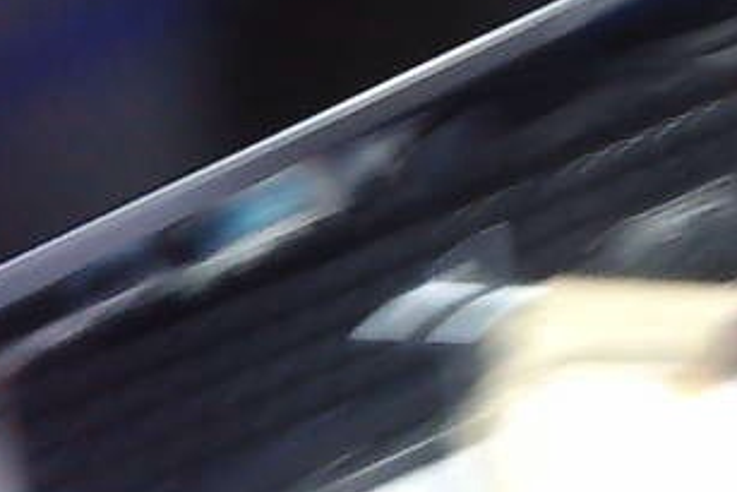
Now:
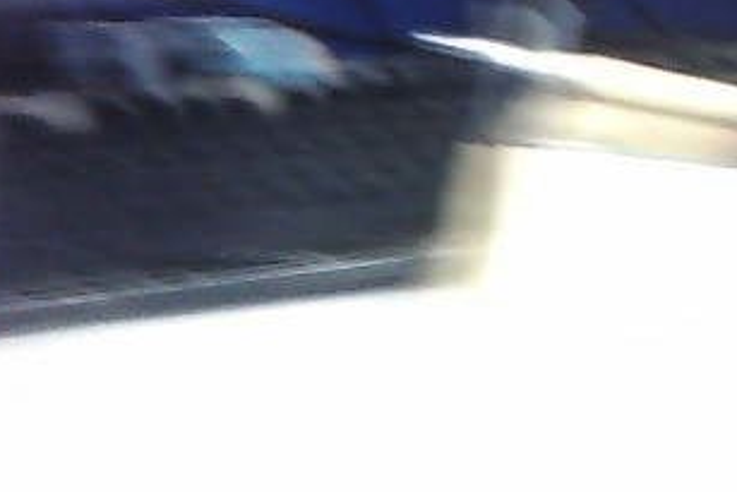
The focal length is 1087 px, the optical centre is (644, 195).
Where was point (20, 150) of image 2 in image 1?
[58, 378]
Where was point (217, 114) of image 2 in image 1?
[236, 276]
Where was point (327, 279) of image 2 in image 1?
[375, 462]
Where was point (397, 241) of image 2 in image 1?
[433, 407]
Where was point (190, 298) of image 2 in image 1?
out of view
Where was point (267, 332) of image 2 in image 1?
out of view
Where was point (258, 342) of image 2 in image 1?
out of view
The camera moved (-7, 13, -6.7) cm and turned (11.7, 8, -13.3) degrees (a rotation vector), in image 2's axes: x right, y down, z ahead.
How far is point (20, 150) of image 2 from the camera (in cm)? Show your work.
Match in image 1: (58, 378)
Lens distortion: small
Without the rotation = (58, 378) rotated by (-11.7, -8, 13.3) degrees = (-248, 462)
Parallax in y = 462 - 150 = 312 px
Pixels from centre = 462 - 195 = 267 px
Depth = (focal length * move down - pixels from centre * move ahead) / parallax = (1087 * 13 - 267 * (-6.7)) / 312 = (14131 - (-1788.9)) / 312 = 15919.9 / 312 = 51.0 cm
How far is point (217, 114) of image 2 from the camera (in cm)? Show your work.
Match in image 1: (236, 276)
Lens distortion: small
Without the rotation = (236, 276) rotated by (-11.7, -8, 13.3) degrees = (2, 391)
Parallax in y = 391 - 114 = 277 px
Pixels from centre = 391 - 195 = 196 px
Depth = (focal length * move down - pixels from centre * move ahead) / parallax = (1087 * 13 - 196 * (-6.7)) / 277 = (14131 - (-1313.2)) / 277 = 15444.2 / 277 = 55.8 cm
